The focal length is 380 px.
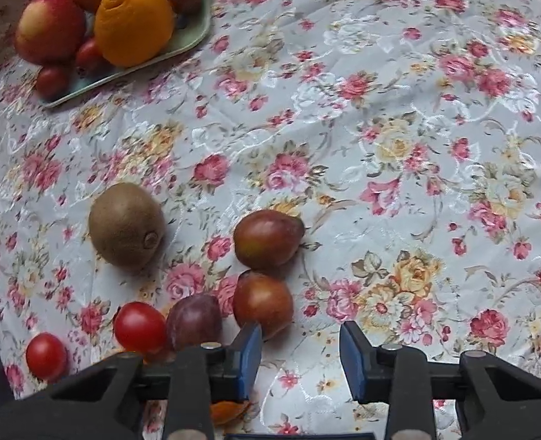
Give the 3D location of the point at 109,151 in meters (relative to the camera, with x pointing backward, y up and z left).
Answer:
(-0.283, 0.055, 0.128)

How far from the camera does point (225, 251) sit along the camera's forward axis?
0.794 feet

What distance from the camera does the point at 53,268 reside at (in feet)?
0.880

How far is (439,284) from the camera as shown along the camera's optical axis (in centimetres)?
21.1

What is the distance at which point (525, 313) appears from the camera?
0.637 feet

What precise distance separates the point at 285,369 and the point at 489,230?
6.02 inches

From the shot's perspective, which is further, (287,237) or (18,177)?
(18,177)

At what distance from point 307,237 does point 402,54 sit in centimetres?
15.5

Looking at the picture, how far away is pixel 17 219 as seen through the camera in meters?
0.290

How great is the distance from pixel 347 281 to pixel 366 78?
0.467ft

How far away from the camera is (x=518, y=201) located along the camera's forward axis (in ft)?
0.695

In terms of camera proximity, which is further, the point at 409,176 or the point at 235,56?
the point at 235,56

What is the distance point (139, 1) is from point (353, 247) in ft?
0.783

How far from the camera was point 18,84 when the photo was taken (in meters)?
0.342

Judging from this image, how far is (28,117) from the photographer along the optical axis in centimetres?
32.1

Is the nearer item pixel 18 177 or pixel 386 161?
pixel 386 161

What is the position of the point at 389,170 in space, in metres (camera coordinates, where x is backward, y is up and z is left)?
(-0.235, 0.032, -0.075)

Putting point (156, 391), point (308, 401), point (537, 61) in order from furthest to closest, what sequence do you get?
point (537, 61) → point (308, 401) → point (156, 391)

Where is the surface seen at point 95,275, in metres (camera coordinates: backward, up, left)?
(-0.257, -0.039, 0.129)

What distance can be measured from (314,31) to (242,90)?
0.076 metres

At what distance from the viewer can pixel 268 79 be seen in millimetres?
271

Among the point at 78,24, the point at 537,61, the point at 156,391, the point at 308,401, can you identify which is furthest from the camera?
the point at 78,24

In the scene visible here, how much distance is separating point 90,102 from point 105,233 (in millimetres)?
151
